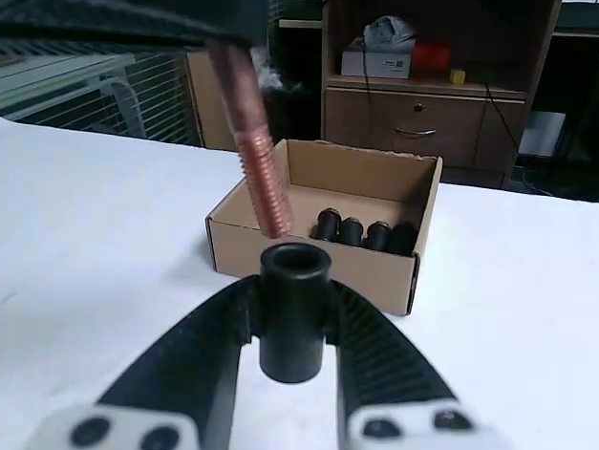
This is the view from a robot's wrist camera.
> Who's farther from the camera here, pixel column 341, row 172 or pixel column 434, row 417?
pixel column 341, row 172
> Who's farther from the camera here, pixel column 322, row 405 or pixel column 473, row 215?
pixel column 473, row 215
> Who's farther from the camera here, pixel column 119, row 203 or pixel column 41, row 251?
pixel column 119, row 203
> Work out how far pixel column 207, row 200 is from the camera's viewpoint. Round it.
17 inches
